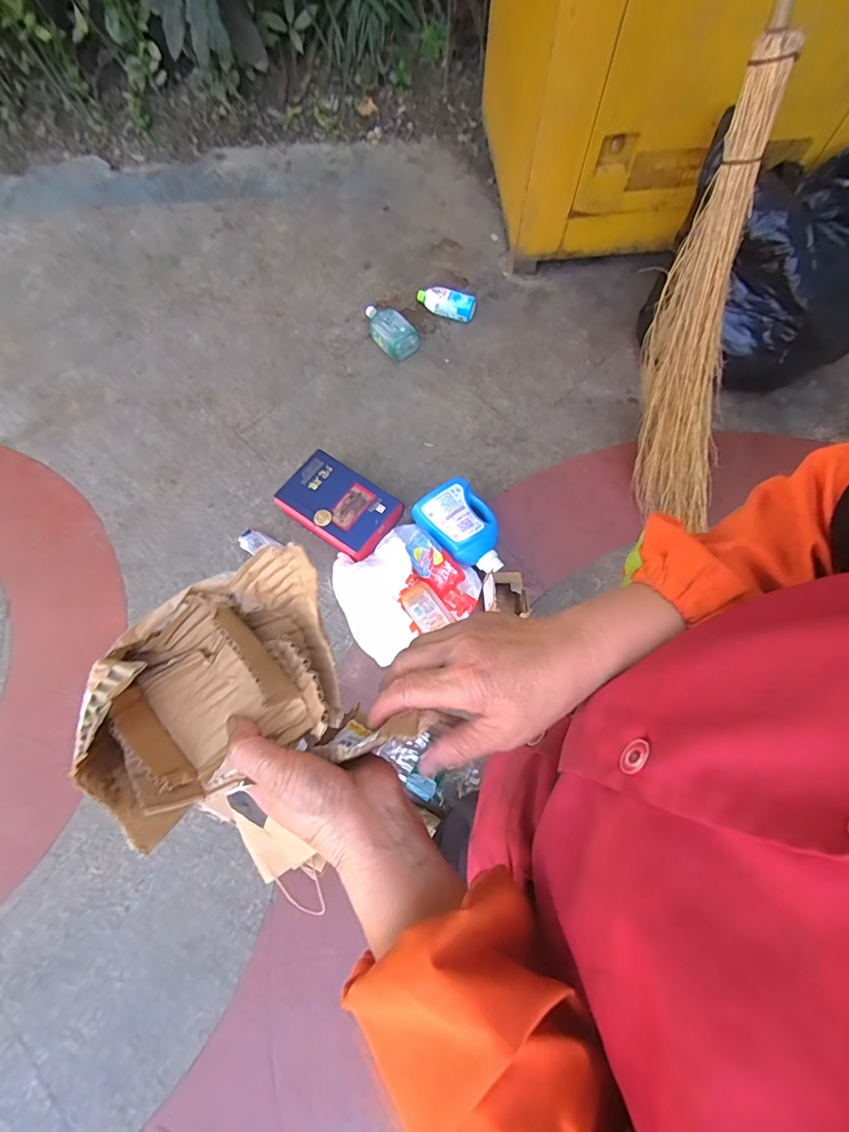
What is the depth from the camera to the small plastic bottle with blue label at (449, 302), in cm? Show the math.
Edges: (416, 295), (474, 311)
Physical span parallel to the image plane ~ 19.8 cm
Span in pixels = sqrt((474 - 416)**2 + (311 - 295)**2) = 60 px
Focal length ~ 480 px
Distance from the camera = focal length * physical span / span in pixels = 480 * 19.8 / 60 = 158.4 cm
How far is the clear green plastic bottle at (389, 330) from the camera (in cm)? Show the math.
Edges: (366, 307), (413, 354)
Physical span parallel to the image plane ~ 21.3 cm
Span in pixels = sqrt((413 - 366)**2 + (354 - 307)**2) = 66 px
Distance from the camera = focal length * physical span / span in pixels = 480 * 21.3 / 66 = 154.9 cm
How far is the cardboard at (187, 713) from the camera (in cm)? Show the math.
Edges: (73, 782), (320, 614)
Physical span parallel to the image plane ~ 18.0 cm
Span in pixels = sqrt((320 - 73)**2 + (782 - 614)**2) = 299 px
Distance from the camera = focal length * physical span / span in pixels = 480 * 18.0 / 299 = 28.9 cm
